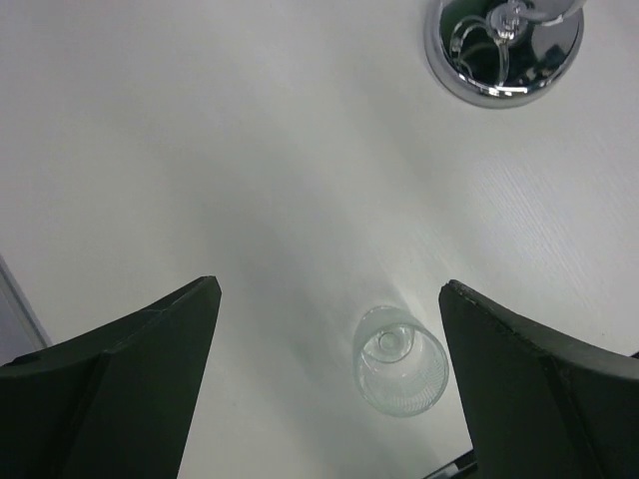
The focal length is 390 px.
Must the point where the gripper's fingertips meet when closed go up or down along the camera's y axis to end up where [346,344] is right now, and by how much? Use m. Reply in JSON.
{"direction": "down", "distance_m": 0.085}

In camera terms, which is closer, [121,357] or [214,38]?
[121,357]

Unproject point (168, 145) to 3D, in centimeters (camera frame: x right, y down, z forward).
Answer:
(-16.3, -9.9, 40.5)

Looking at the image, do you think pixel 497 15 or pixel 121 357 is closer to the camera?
pixel 121 357

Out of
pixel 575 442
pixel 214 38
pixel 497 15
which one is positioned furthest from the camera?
pixel 214 38

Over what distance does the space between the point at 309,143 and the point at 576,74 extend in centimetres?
27.1

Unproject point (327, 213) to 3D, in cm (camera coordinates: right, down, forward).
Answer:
(0.3, -2.7, 39.3)

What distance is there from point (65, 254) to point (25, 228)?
5.4 cm

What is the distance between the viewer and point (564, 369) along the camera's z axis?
0.070 meters

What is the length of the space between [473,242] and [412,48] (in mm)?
204

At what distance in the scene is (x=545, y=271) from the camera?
0.377 metres

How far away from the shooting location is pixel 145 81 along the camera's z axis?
407 mm

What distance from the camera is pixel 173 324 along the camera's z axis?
10.8cm

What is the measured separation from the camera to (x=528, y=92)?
367 mm

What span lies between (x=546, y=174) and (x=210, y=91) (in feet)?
1.142

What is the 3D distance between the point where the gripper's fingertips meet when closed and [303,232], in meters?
0.247

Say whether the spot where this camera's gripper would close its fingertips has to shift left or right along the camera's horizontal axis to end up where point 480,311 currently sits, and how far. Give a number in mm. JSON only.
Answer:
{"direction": "right", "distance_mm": 43}

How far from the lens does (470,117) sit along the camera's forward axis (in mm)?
384

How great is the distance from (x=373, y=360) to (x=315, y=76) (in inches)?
11.50

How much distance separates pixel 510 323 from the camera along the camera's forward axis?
0.098 m

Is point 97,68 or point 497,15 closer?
point 497,15

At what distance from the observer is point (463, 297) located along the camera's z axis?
0.404ft

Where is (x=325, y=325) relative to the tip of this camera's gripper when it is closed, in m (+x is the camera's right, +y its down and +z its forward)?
(0.001, 0.067, 0.242)

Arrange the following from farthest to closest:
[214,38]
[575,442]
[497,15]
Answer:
[214,38] → [497,15] → [575,442]

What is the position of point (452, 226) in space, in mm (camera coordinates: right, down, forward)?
(126, -14, 384)

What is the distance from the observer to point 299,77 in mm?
396

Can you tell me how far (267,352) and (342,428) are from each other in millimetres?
107
